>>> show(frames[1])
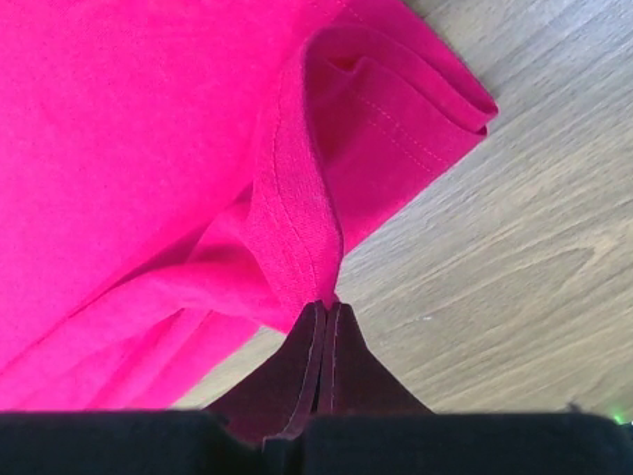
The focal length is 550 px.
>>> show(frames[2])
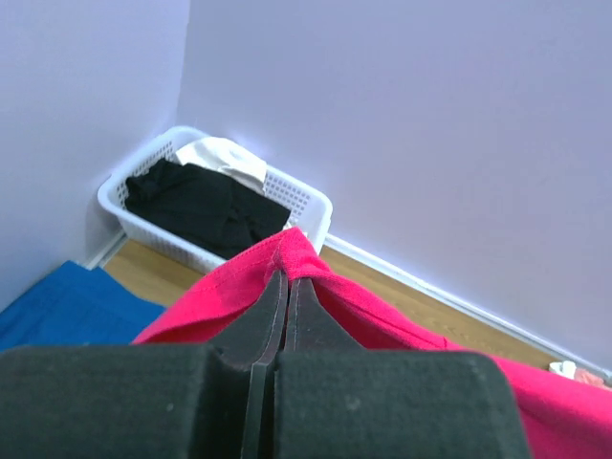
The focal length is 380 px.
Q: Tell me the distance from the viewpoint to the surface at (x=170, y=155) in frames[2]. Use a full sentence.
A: The z-distance from the camera to the surface at (x=170, y=155) in frames[2] is 28.2 in.
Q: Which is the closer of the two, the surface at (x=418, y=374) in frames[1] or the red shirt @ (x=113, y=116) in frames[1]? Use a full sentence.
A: When the surface at (x=418, y=374) in frames[1] and the red shirt @ (x=113, y=116) in frames[1] are compared by distance to the camera, the closer is the red shirt @ (x=113, y=116) in frames[1].
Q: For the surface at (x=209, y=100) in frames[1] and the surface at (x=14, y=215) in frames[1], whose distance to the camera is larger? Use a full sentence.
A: For the surface at (x=209, y=100) in frames[1] versus the surface at (x=14, y=215) in frames[1], the deeper object is the surface at (x=14, y=215) in frames[1].
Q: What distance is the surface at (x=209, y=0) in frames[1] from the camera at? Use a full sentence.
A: The camera sees the surface at (x=209, y=0) in frames[1] at a depth of 7.7 in.
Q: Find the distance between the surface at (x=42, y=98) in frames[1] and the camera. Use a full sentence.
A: In camera coordinates, the surface at (x=42, y=98) in frames[1] has a depth of 9.2 in.
